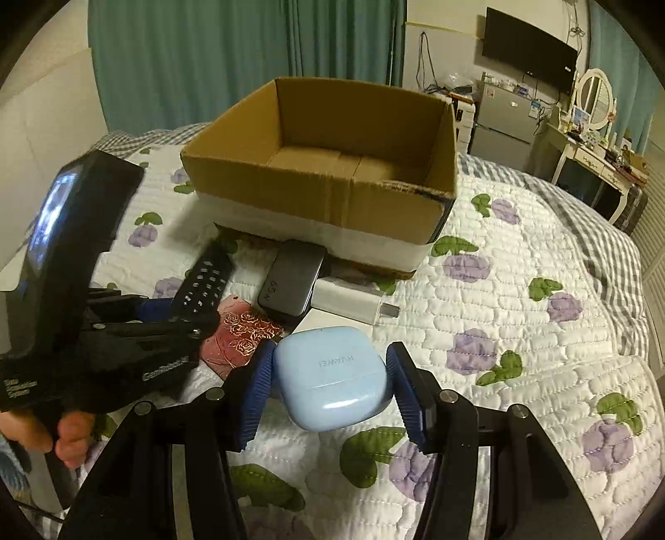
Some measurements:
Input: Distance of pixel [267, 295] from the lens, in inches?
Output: 7.9
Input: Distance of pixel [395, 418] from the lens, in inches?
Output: 6.1
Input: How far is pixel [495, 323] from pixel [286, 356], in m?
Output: 0.185
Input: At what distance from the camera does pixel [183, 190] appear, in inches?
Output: 12.3
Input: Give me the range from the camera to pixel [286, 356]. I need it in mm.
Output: 106
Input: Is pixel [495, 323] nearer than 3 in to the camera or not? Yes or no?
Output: No.
